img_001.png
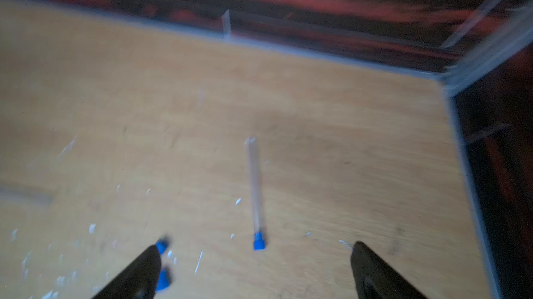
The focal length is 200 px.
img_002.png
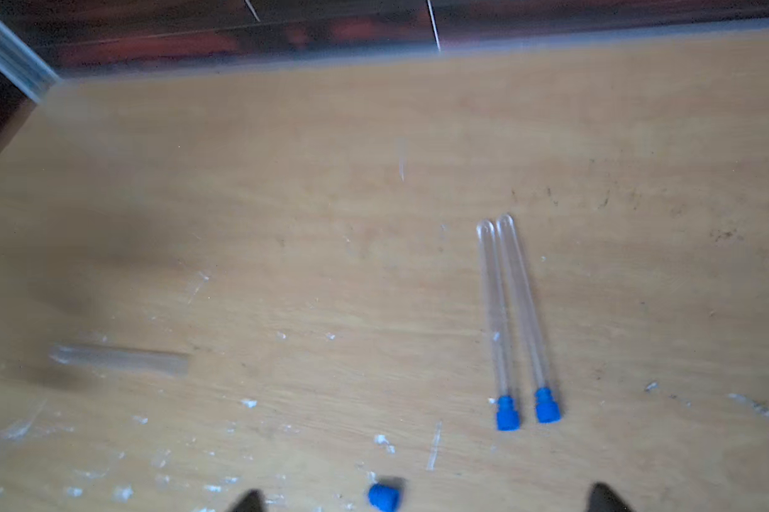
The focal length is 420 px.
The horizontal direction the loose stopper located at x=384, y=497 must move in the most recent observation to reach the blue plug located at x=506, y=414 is right.
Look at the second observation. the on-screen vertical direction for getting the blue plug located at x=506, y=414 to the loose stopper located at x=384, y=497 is down
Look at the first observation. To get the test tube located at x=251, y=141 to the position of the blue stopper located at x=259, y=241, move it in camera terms 1.0 centimeters right, 12.7 centimeters down and 7.1 centimeters back.
